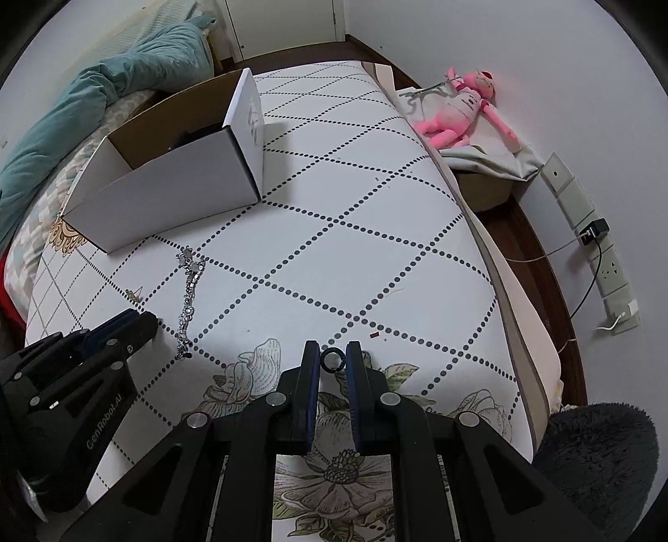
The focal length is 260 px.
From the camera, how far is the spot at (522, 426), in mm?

109 millimeters

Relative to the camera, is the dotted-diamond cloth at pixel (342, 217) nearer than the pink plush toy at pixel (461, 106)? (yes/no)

Yes

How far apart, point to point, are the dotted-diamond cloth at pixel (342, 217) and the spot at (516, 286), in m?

0.147 meters

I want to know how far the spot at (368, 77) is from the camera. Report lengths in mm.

267 millimeters

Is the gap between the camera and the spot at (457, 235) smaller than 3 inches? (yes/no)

No

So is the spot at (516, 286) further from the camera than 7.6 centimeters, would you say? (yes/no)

Yes

